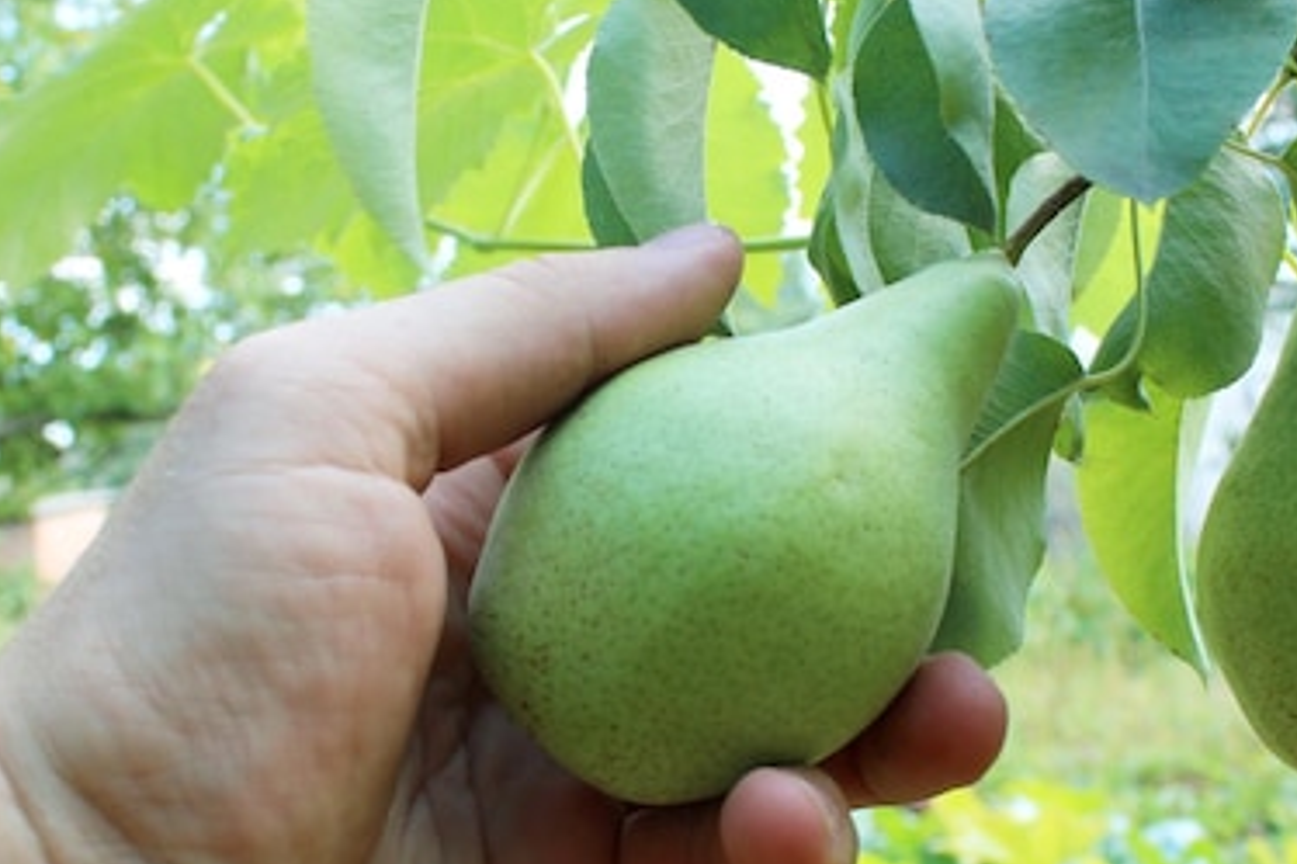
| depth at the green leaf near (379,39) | 44.7 centimetres |
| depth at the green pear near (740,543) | 40.6 centimetres |
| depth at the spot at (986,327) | 43.1 centimetres |
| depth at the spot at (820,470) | 41.0 centimetres |
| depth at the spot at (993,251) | 44.0 centimetres |
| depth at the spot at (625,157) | 44.8 centimetres |
